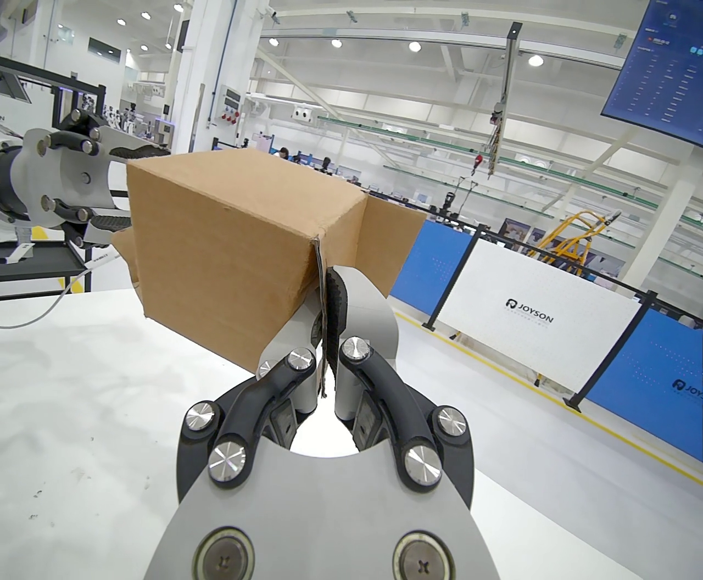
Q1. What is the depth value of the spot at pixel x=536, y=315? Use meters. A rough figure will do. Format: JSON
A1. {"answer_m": 2.3}

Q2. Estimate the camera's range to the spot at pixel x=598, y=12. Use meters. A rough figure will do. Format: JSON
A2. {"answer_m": 2.3}

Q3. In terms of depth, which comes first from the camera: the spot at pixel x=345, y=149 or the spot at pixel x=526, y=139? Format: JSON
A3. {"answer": "spot at pixel x=526, y=139"}

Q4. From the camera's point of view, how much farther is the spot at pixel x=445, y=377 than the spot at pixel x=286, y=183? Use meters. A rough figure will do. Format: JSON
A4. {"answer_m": 1.8}

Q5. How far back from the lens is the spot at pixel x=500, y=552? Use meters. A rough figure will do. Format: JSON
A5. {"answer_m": 0.3}

